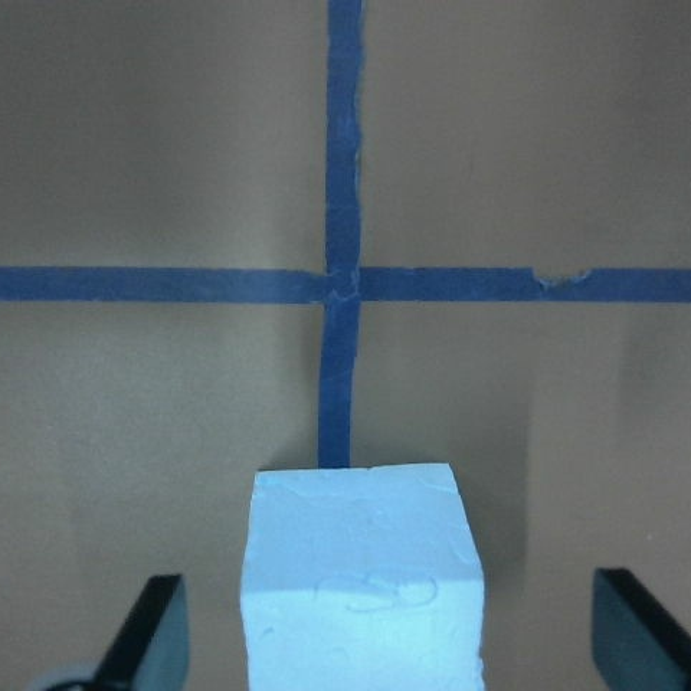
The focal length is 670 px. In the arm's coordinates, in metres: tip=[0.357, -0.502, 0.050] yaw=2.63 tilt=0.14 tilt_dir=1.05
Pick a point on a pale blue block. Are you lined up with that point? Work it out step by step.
Pale blue block: pixel (363, 593)
Going straight down, the gripper lands at: (384, 586)
Offset right in the picture ≈ -0.005 m
Offset up in the picture ≈ 0.002 m
Picture right, in the arm's axes = (cos(yaw), sin(yaw)) = (cos(2.63), sin(2.63)) = (-0.872, 0.490)
Picture up, in the arm's axes = (-sin(yaw), cos(yaw)) = (-0.490, -0.872)
Move = offset right · picture right + offset up · picture up = -0.005 · (-0.872, 0.490) + 0.002 · (-0.490, -0.872) = (0.003, -0.004) m
Target = tip + move = (0.357, -0.502) + (0.003, -0.004) = (0.360, -0.506) m
Length of the move = √(0.003² + (-0.004)²) = 0.005 m
Lined up (within 0.02 m)? 0.005 < 0.02, so yes
